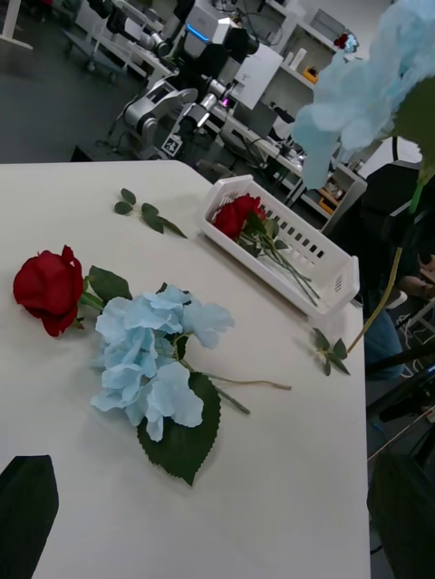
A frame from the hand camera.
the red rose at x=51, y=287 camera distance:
35.5cm
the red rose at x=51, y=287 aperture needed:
7.1cm
